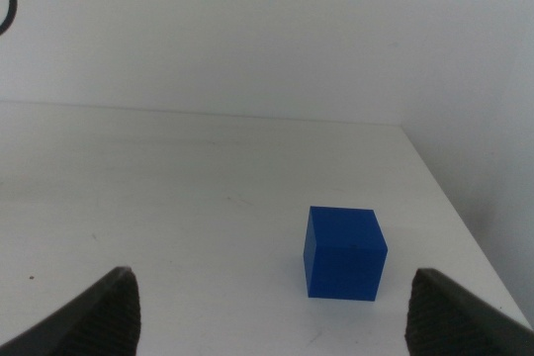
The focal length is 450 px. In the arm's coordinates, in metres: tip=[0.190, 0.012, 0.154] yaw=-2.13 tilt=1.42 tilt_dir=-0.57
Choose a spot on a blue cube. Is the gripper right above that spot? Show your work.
Blue cube: pixel (343, 252)
Where the gripper would land: below the image
Error right in the image ≈ 0.066 m
Error up in the image ≈ 0.163 m
Image right, in the arm's axes = (cos(yaw), sin(yaw)) = (cos(-2.13), sin(-2.13)) = (-0.531, -0.848)
Image up, in the arm's axes = (-sin(yaw), cos(yaw)) = (0.848, -0.531)
Move = error right × image right + error up × image up = 0.066 × (-0.531, -0.848) + 0.163 × (0.848, -0.531) = (0.103, -0.143) m
Goal = tip + move = (0.190, 0.012) + (0.103, -0.143) = (0.293, -0.131) m
Length of the move = √(0.103² + (-0.143)²) = 0.176 m
Lined up (within 0.02 m)? 0.176 ≥ 0.02, so no
